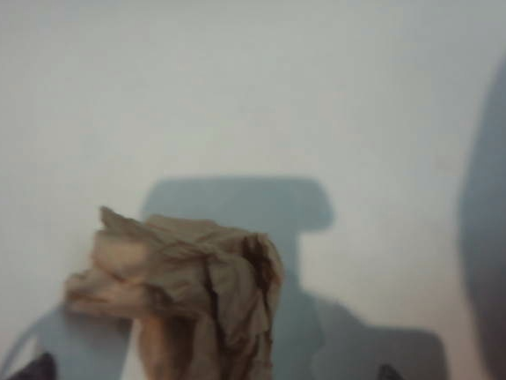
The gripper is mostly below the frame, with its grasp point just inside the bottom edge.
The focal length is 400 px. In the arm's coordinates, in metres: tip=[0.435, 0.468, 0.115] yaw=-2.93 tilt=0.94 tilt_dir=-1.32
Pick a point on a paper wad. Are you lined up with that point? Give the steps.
Paper wad: at (198, 281)
Where the gripper would land, going straight down: (232, 369)
Offset right in the picture: about -0.011 m
Offset up in the picture: about 0.026 m
Picture right, in the arm's axes = (cos(yaw), sin(yaw)) = (cos(-2.93), sin(-2.93)) = (-0.978, -0.210)
Picture up, in the arm's axes = (-sin(yaw), cos(yaw)) = (0.210, -0.978)
Move = offset right * picture right + offset up * picture up = -0.011 * (-0.978, -0.210) + 0.026 * (0.210, -0.978) = (0.016, -0.023) m
Goal = tip + move = (0.435, 0.468) + (0.016, -0.023) = (0.451, 0.445) m
Distance to move = sqrt(0.016^2 + (-0.023)^2) = 0.028 m
Lined up (within 0.02 m)? 0.028 >= 0.02, so no
